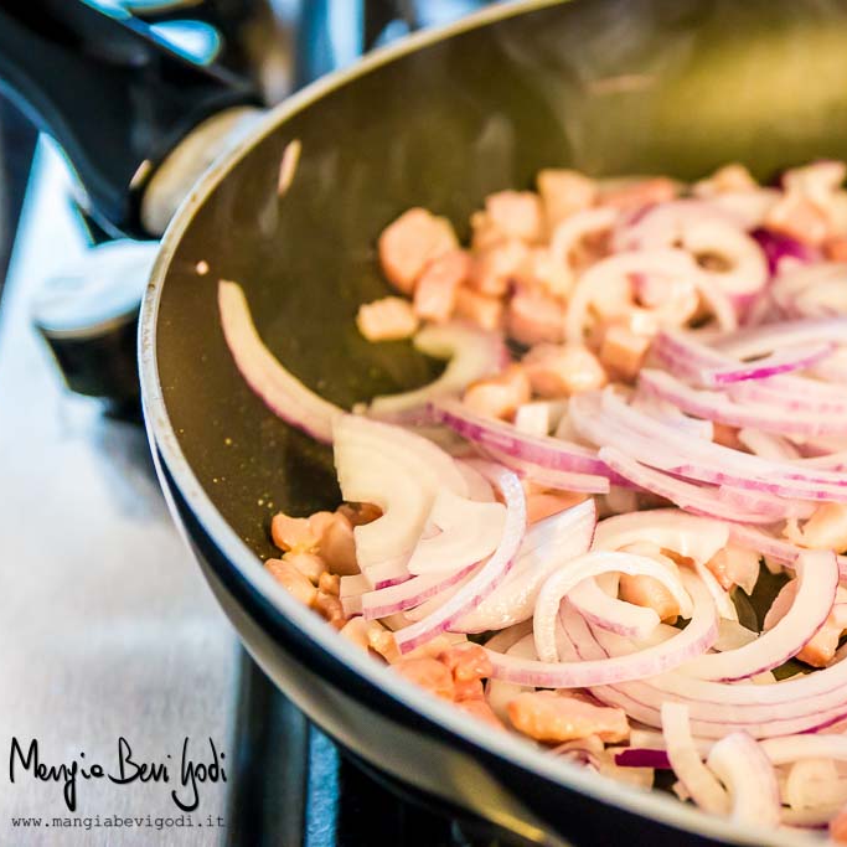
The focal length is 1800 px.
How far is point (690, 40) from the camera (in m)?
0.396
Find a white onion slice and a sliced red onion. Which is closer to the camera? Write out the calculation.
White onion slice: pixel (621, 664), depth ≈ 29.0 cm
Sliced red onion: pixel (755, 413), depth ≈ 33.4 cm
Depths: 29.0 < 33.4
Answer: white onion slice
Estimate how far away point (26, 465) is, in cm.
36.1
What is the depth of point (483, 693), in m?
0.292
